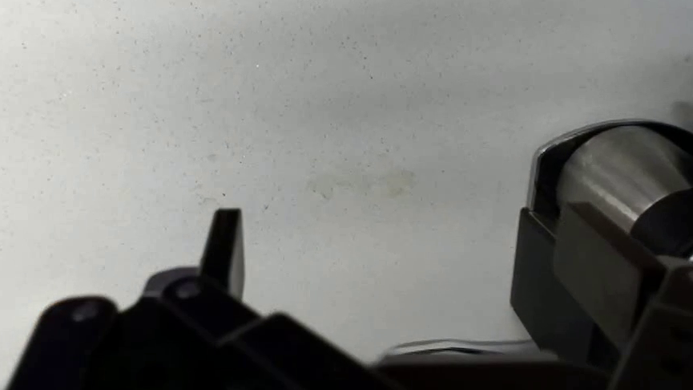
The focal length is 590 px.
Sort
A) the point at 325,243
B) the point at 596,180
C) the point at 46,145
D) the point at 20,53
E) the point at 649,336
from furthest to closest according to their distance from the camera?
1. the point at 325,243
2. the point at 596,180
3. the point at 46,145
4. the point at 20,53
5. the point at 649,336

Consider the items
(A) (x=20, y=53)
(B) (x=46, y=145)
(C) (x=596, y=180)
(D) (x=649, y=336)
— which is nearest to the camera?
(D) (x=649, y=336)

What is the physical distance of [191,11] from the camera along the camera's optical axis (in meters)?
0.593

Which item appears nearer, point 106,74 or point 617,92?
point 106,74

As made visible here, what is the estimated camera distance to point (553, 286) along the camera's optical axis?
2.393 feet

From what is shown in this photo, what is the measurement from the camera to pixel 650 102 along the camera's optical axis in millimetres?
738

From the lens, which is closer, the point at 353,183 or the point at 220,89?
the point at 220,89

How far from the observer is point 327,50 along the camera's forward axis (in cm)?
64.0

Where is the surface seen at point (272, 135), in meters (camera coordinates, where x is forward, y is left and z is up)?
(0.679, 0.087, 0.070)

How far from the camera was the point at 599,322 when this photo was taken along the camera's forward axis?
0.148 meters

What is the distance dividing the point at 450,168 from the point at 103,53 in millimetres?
427

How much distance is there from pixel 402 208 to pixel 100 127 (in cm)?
37.9

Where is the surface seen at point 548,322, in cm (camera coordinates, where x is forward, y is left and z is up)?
(74.3, -24.0, -15.2)

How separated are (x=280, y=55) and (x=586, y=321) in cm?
43.5

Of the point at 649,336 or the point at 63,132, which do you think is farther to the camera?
the point at 63,132

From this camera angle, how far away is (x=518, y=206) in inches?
30.87

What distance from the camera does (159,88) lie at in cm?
62.8

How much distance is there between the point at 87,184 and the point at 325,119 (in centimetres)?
29.1

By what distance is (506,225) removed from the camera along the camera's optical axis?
79.6 cm

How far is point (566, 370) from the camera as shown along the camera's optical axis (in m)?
0.102

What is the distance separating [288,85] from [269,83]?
2.2 cm

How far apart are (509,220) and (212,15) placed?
0.457 metres

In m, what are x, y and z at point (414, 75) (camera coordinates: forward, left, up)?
(0.673, -0.076, 0.136)
